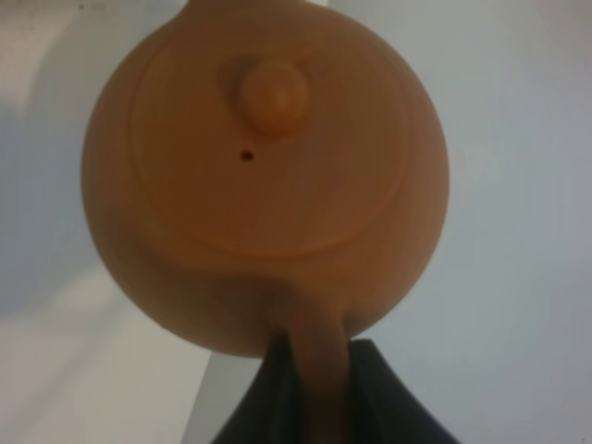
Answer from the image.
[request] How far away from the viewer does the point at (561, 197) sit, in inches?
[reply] Maybe 16.6 inches.
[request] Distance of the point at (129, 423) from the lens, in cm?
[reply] The point at (129, 423) sits about 31.6 centimetres away.
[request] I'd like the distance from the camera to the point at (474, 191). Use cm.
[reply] It's about 41.8 centimetres away.
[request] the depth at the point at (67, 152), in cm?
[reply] It's roughly 21.4 centimetres from the lens.
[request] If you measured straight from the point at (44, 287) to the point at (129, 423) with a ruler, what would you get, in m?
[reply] I'd say 0.123 metres.
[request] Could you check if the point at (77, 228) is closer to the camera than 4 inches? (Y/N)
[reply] N
